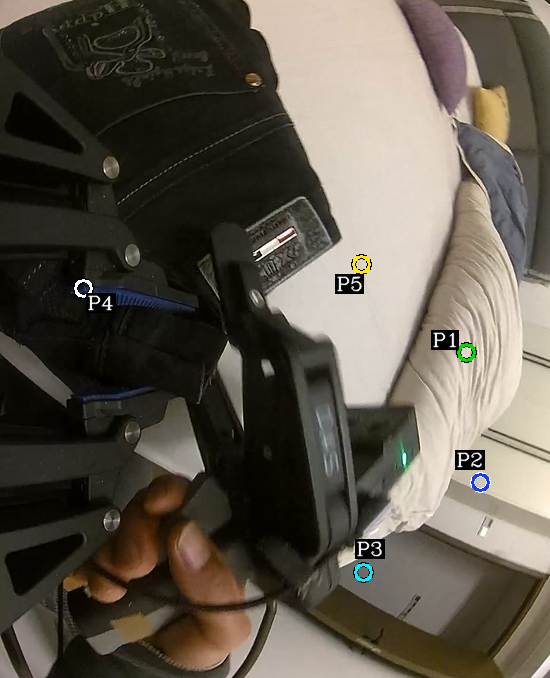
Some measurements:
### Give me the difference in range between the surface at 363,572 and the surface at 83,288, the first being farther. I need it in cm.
247.1 centimeters

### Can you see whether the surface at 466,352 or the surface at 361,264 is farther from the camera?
The surface at 466,352

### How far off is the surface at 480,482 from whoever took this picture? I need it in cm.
190.8 centimeters

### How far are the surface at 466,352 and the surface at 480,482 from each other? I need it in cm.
229.0 centimeters

